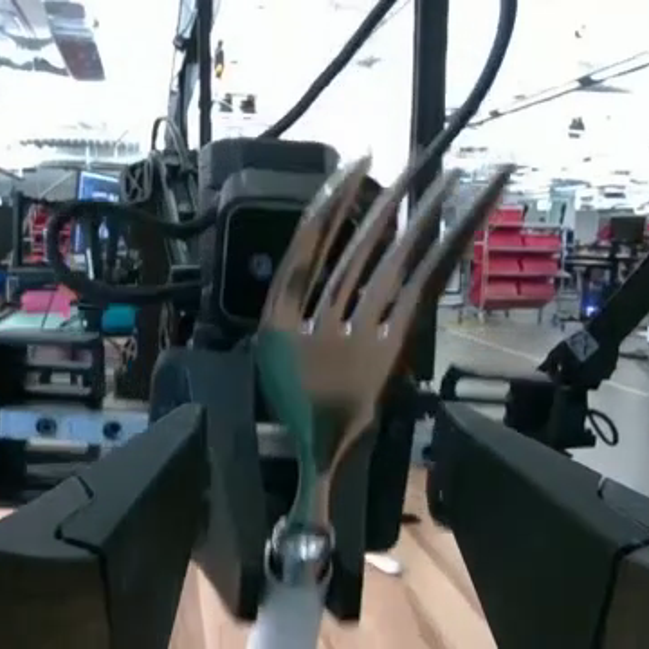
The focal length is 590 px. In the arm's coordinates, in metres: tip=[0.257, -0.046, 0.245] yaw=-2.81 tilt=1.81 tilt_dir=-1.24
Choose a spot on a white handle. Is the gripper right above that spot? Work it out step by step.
White handle: pixel (294, 615)
Where the gripper would land: (328, 530)
Error right in the picture ≈ -0.006 m
Error up in the picture ≈ -0.003 m
Picture right, in the arm's axes = (cos(yaw), sin(yaw)) = (cos(-2.81), sin(-2.81)) = (-0.946, -0.326)
Picture up, in the arm's axes = (-sin(yaw), cos(yaw)) = (0.326, -0.946)
Move = error right * picture right + error up * picture up = -0.006 * (-0.946, -0.326) + (-0.003) * (0.326, -0.946) = (0.005, 0.005) m
Target = tip + move = (0.257, -0.046) + (0.005, 0.005) = (0.262, -0.041) m
Length of the move = sqrt(0.005^2 + 0.005^2) = 0.007 m
Lined up (within 0.02 m)? 0.007 < 0.02, so yes
